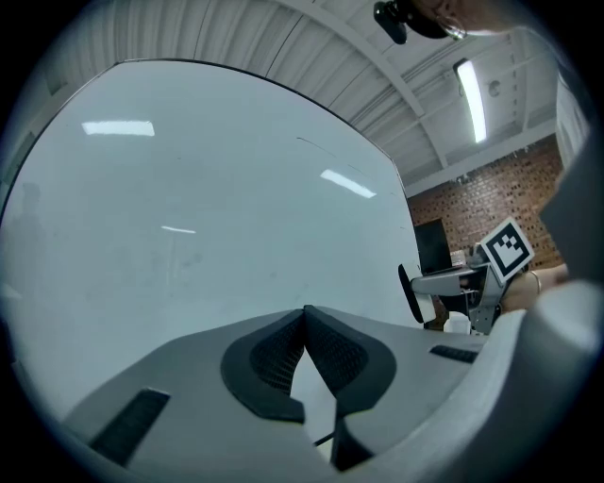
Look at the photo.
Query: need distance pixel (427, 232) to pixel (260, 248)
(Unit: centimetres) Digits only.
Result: 206.2
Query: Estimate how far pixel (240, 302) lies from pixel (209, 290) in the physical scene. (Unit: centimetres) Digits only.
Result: 3.4
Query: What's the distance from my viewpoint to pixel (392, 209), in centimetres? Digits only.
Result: 40.9
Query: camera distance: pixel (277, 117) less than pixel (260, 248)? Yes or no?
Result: No
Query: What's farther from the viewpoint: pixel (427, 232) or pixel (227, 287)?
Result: pixel (427, 232)
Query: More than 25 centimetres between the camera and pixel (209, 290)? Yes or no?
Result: No
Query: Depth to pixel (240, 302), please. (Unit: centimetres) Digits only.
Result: 13.9
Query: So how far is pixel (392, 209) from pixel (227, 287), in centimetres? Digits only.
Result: 47.9
